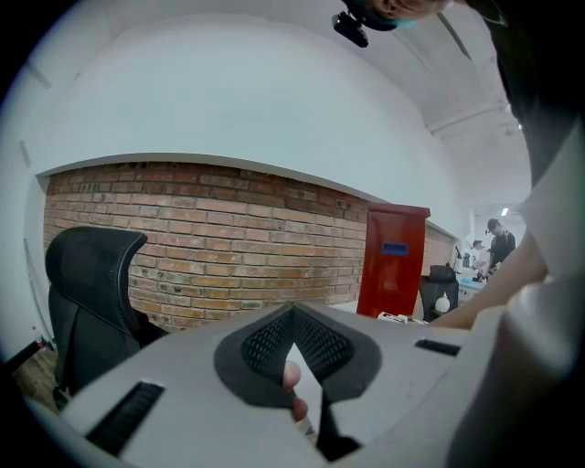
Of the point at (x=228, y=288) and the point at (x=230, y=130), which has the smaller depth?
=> Looks like the point at (x=230, y=130).
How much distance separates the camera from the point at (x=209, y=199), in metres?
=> The depth is 0.554 metres.
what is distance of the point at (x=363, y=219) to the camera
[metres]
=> I'd say 0.854 metres.
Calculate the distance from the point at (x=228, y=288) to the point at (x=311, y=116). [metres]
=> ~0.914 metres
